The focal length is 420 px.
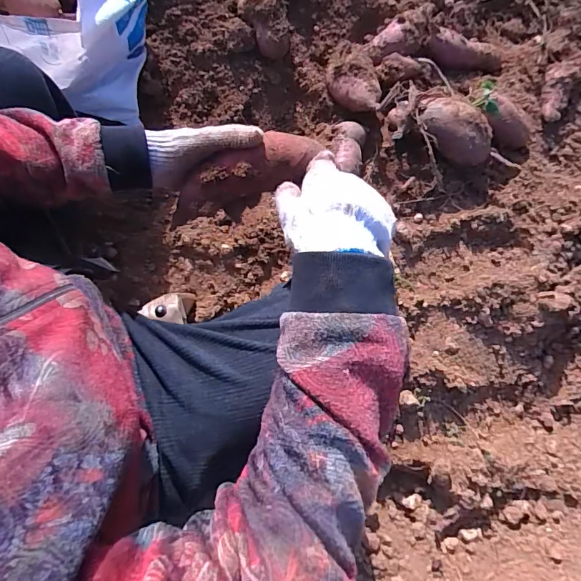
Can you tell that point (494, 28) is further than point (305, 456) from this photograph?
Yes

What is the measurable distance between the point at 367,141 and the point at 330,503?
2.211ft

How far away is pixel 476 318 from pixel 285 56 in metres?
0.639

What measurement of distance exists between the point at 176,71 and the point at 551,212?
795mm

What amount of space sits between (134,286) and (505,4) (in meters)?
1.017

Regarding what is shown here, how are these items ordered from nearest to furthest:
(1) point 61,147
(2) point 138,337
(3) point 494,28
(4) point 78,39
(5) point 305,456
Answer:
(5) point 305,456 < (1) point 61,147 < (2) point 138,337 < (4) point 78,39 < (3) point 494,28

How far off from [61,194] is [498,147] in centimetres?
81.8

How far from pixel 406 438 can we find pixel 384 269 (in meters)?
0.577

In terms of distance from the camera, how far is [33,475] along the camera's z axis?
8.18 inches

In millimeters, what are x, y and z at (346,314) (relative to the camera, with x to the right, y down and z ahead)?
(38, 14, 299)

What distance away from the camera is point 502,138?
844 mm

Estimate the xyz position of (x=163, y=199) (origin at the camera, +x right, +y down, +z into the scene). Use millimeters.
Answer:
(-251, -181, 794)

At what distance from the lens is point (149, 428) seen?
1.285 ft

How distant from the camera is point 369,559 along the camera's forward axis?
78.6 cm

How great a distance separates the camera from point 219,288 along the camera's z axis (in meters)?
0.787

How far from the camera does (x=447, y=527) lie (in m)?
0.822

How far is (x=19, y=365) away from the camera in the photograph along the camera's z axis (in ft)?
0.849

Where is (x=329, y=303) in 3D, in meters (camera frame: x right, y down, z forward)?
(0.026, 0.007, 0.303)

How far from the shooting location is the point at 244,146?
403mm

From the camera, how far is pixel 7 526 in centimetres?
18.7

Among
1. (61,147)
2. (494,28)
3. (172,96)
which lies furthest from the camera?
(494,28)

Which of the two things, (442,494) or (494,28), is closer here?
(442,494)

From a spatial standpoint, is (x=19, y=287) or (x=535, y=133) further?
(x=535, y=133)
